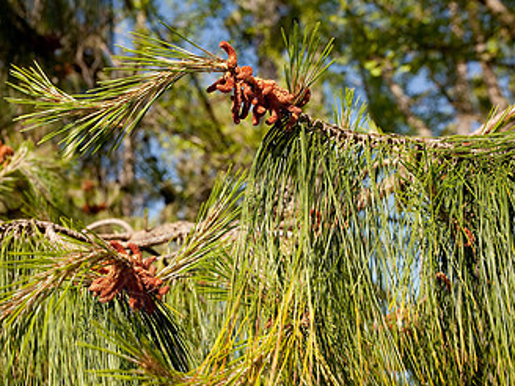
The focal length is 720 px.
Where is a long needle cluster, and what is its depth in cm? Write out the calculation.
Pixel: (110, 94)
Endpoints: (27, 123), (222, 58)
Apparent size = √((222 - 27)² + (123 - 58)²) = 206 px
Real size ≈ 15.0 cm
Distance = focal length · real size / apparent size = 720 · 15.0 / 206 = 52.4 cm
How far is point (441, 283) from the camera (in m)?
0.50
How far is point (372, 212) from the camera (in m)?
0.50
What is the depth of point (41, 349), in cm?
53.0
